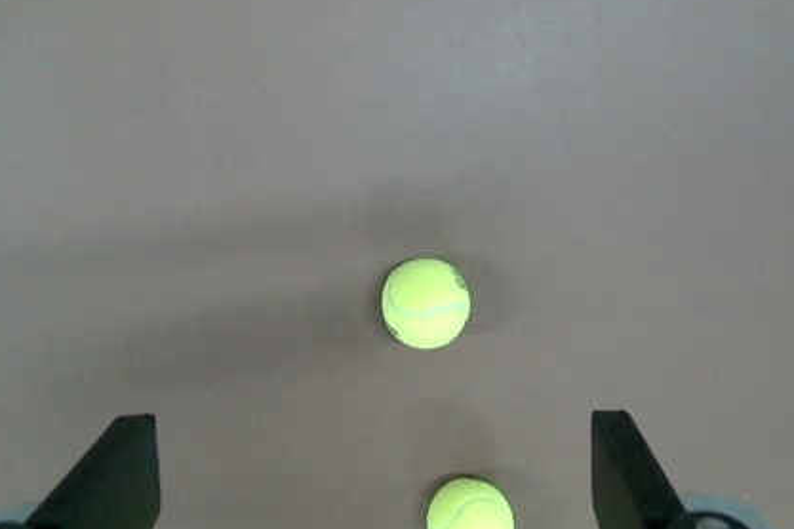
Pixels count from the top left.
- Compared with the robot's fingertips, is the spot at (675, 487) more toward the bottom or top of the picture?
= bottom
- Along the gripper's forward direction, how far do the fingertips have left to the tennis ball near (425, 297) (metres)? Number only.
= 0.37
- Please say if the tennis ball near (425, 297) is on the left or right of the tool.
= right
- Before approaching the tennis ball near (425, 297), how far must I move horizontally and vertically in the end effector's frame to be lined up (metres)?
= 0.02 to the right; 0.09 down
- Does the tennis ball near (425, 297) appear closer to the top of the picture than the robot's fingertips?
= yes
